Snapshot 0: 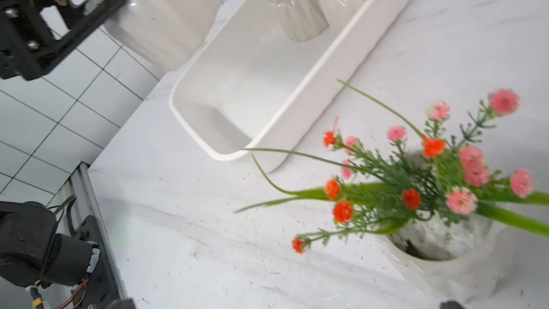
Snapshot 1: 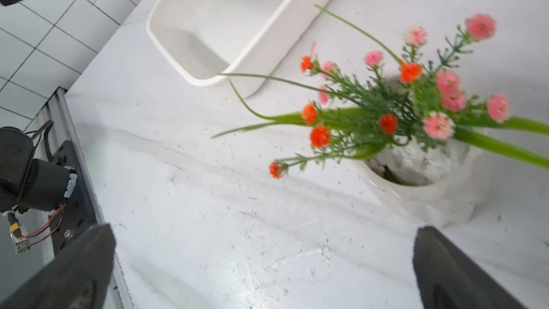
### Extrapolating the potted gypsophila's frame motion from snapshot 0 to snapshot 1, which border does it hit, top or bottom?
Top.

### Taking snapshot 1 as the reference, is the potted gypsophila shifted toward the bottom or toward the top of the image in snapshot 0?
Toward the bottom.

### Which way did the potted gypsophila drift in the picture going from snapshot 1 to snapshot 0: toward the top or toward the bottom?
Toward the bottom.

